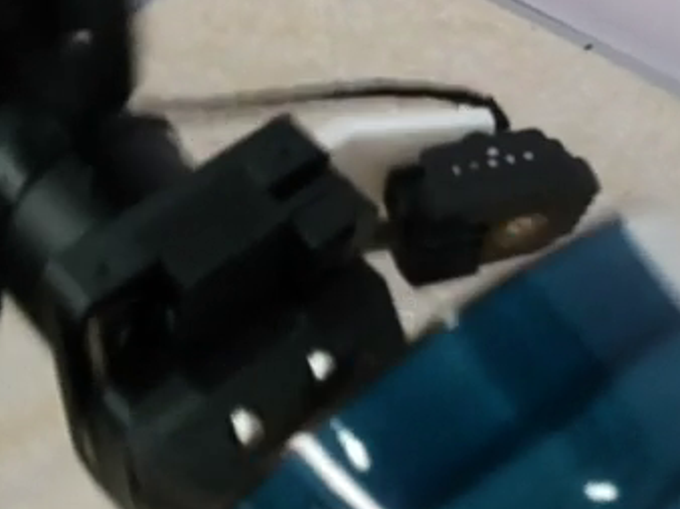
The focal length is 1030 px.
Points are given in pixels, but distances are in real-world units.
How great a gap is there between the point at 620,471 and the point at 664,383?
0.044ft

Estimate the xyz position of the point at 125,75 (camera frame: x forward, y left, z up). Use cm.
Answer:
(24.7, 5.2, 4.3)

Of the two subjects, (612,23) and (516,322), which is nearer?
(516,322)

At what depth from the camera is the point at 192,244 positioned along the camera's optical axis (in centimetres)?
19.2

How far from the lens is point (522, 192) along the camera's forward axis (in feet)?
0.838

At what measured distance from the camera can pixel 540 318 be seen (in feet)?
0.408

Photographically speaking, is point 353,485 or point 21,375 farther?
point 21,375

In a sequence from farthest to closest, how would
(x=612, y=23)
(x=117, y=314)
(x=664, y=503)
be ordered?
(x=612, y=23), (x=117, y=314), (x=664, y=503)

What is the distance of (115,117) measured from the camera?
0.236 metres

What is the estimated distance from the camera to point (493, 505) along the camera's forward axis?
0.117 meters

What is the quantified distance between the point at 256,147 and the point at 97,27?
0.057 m

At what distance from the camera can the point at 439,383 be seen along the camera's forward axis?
0.397 ft

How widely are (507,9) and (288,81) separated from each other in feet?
0.578

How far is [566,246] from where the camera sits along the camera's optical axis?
0.132 meters

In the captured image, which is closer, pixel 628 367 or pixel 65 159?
pixel 628 367

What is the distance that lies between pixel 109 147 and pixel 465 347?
5.12 inches

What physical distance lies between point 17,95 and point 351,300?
9.0cm

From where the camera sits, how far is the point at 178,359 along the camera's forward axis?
20.5 centimetres

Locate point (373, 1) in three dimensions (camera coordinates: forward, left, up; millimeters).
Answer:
(727, -23, 182)

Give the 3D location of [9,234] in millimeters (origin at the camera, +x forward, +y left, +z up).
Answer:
(225, 74, 4)

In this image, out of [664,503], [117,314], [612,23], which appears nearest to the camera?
[664,503]

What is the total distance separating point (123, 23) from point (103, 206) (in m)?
0.047

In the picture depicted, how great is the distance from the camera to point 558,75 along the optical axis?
0.649 meters
